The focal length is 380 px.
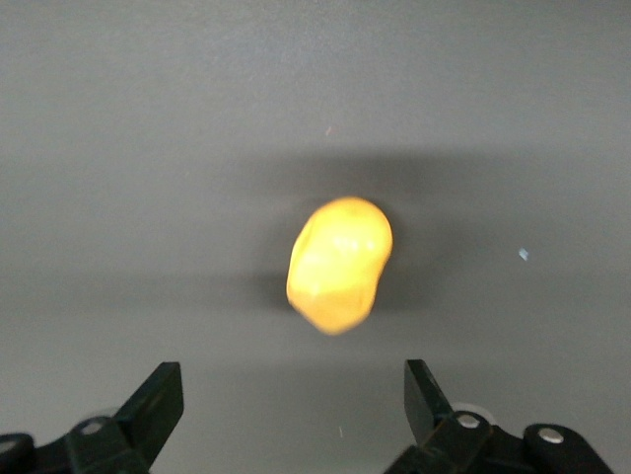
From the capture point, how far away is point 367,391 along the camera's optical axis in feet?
1.046

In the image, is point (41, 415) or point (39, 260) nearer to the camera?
point (39, 260)

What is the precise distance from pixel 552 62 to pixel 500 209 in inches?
3.76

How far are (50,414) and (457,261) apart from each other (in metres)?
0.367

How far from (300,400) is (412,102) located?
0.249m

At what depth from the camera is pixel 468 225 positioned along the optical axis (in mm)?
270

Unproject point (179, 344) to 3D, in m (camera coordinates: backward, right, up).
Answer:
(-0.306, -0.112, -0.083)

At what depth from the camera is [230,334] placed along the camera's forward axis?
30.2 centimetres

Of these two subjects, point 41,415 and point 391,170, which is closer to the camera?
point 391,170

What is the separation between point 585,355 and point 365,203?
0.738ft

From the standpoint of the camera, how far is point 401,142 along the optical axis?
25.2 centimetres

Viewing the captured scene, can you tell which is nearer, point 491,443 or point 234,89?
point 491,443

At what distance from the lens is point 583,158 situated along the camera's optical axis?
25.3 centimetres

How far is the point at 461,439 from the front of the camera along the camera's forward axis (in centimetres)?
9.8

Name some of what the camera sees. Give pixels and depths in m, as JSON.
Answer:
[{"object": "potato", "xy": [340, 263], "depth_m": 0.235}]

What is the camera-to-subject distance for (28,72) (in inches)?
9.46

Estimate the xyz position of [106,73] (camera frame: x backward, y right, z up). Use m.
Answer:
(-0.240, -0.134, 0.106)

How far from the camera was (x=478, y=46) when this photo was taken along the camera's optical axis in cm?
23.2
